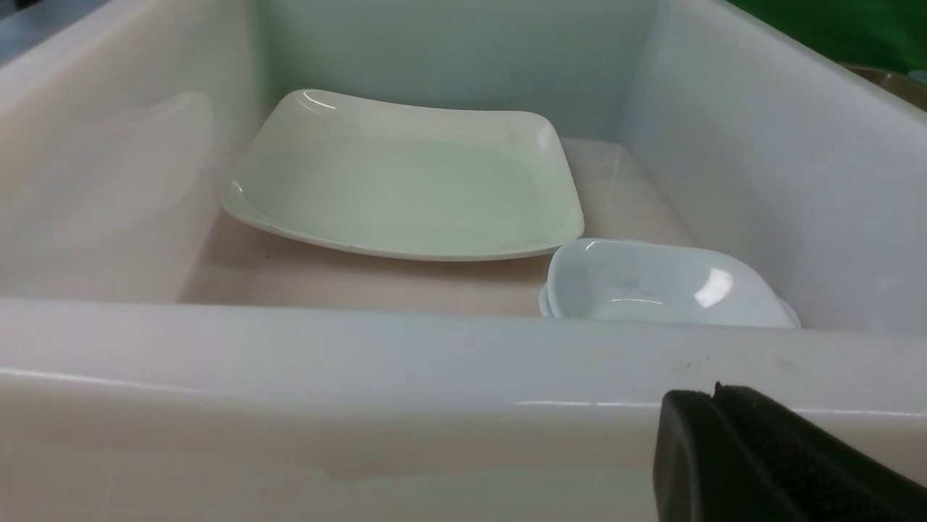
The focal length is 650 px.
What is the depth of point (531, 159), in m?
0.558
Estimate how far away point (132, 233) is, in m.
0.309
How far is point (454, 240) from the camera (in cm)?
43.6
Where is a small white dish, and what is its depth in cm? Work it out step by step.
Pixel: (616, 280)
Opposite edges: (548, 277), (769, 287)
Span in pixels = √((769 - 548)² + (287 - 277)²) = 221 px
True span ≈ 11.9 cm
Depth = focal length × true span / span in pixels = 650 × 11.9 / 221 = 35.0 cm
